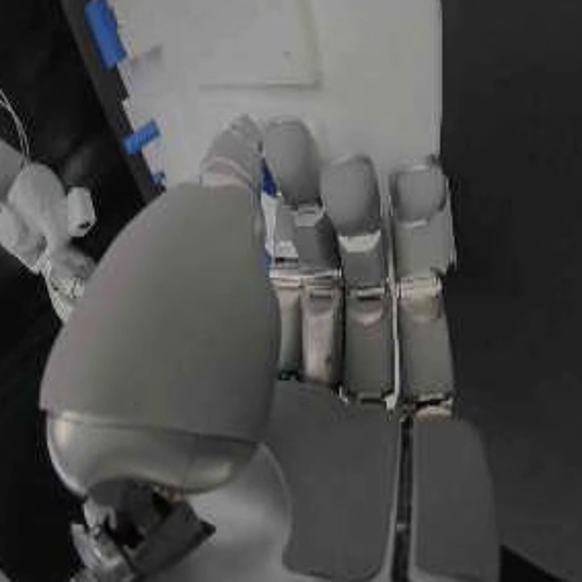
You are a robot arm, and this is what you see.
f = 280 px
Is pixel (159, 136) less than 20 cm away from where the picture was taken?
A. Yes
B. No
B. No
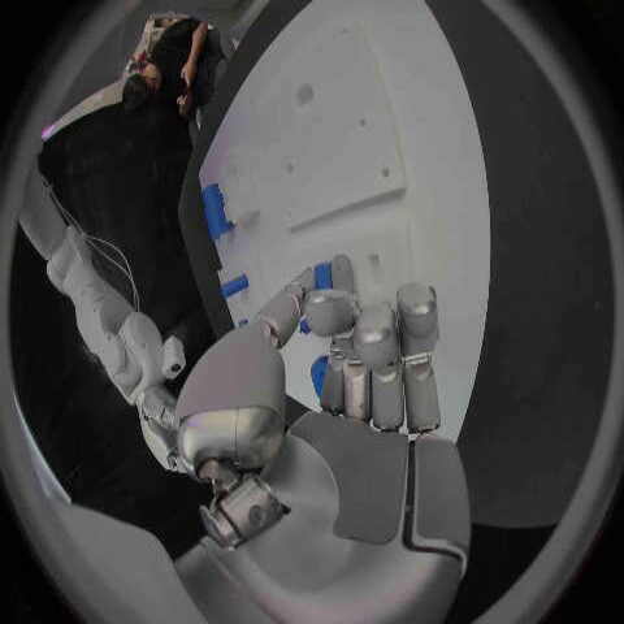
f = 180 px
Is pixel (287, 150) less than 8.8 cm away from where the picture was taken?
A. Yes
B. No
B. No
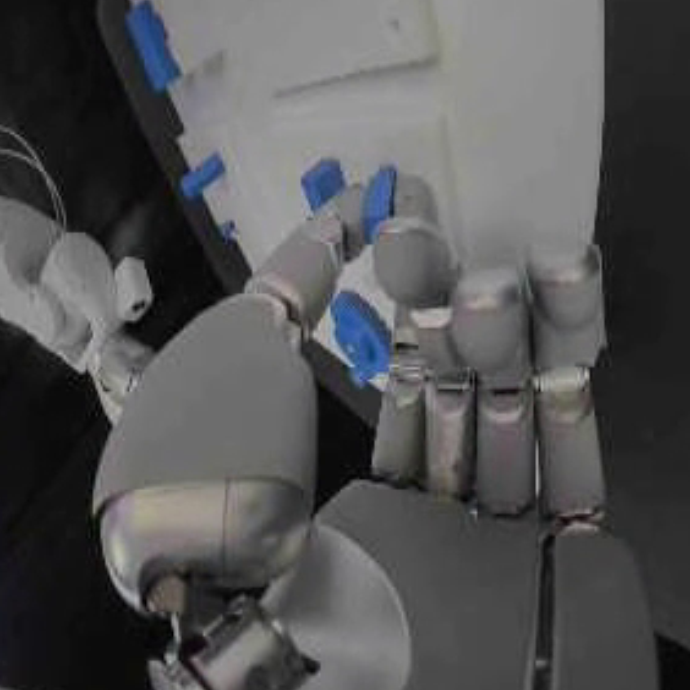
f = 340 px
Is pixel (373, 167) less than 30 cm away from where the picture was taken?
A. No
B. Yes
B. Yes
